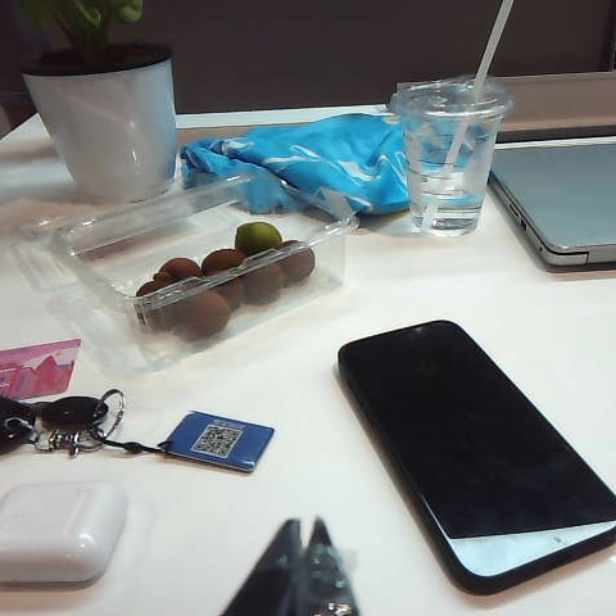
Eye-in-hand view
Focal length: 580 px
**distance from fingertips to the straw at (x=451, y=155)? Use a full sentence.**
The distance separating the straw at (x=451, y=155) from the fingertips is 0.393 metres.

**Under 0.11 metres from my fingertips to the white case at (x=49, y=529)? (Y/N)**
N

**If we only count the gripper's forward direction, how far is the black phone at (x=471, y=443) from the fingertips? Use a full sentence.**
Along the tool axis, the black phone at (x=471, y=443) sits beyond the tool tip by 0.152 metres.

**Tell me the sideways offset of the blue tag at (x=218, y=440) relative to the end effector. Use a full sentence.**
The side offset from the fingertips to the blue tag at (x=218, y=440) works out to 0.065 metres to the left.

